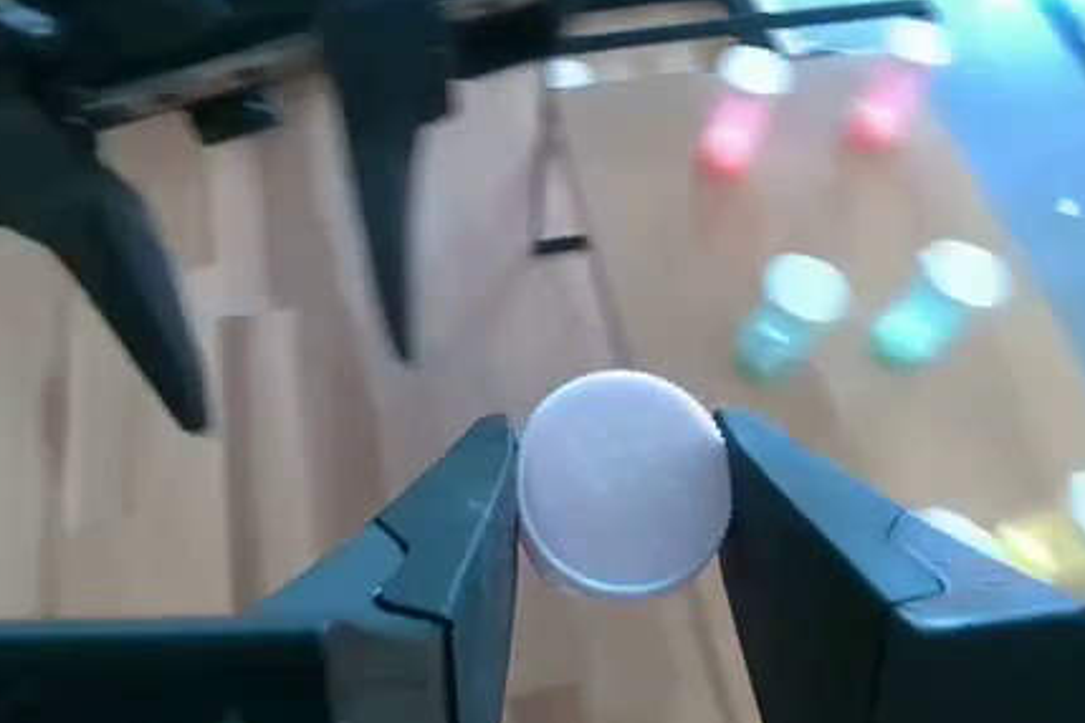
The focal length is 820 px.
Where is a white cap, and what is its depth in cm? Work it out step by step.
Pixel: (623, 456)
Opposite edges: (624, 370), (624, 597)
Apparent span = 597 − 370 = 227 px
Actual span ≈ 2.6 cm
Depth = focal length × actual span / apparent span = 820 × 2.6 / 227 = 9.4 cm
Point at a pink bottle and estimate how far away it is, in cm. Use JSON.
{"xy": [754, 69], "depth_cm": 34.7}
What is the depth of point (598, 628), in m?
0.433
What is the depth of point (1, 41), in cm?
17.0
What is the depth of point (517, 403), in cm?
49.1
